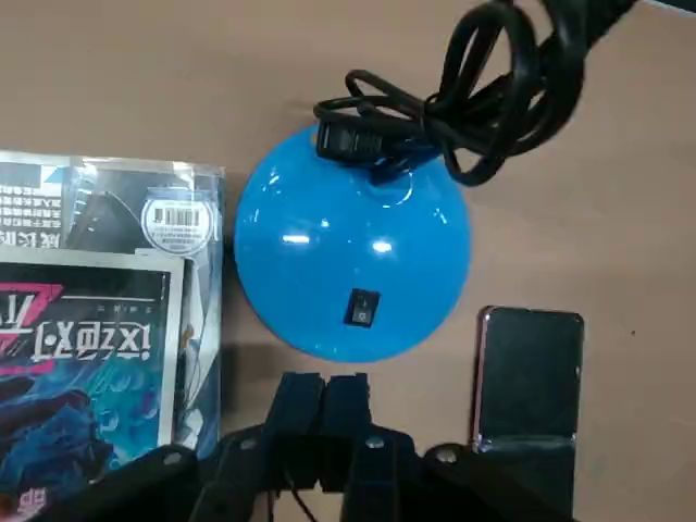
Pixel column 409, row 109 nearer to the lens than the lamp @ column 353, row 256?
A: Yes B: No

A

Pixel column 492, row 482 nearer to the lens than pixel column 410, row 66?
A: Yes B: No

A

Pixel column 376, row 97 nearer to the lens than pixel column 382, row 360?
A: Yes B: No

A

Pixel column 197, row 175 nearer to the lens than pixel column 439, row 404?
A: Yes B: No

A

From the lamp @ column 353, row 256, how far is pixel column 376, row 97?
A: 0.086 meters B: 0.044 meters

A

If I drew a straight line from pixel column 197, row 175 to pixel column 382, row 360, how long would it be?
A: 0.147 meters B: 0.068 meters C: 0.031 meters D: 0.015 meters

A

